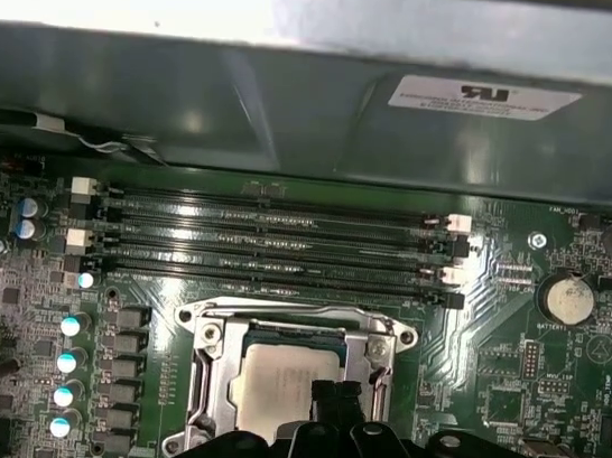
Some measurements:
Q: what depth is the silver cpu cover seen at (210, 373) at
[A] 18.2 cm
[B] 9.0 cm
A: A
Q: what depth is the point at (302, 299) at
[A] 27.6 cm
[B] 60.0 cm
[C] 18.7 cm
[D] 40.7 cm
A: C
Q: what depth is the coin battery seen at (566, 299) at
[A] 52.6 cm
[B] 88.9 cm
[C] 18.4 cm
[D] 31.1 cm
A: C
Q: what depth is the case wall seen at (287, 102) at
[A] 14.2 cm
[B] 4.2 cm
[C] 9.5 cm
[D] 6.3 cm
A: C
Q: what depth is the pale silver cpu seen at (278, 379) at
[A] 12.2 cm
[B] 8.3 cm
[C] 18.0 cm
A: C
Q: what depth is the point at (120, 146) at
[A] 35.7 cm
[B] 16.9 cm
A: B
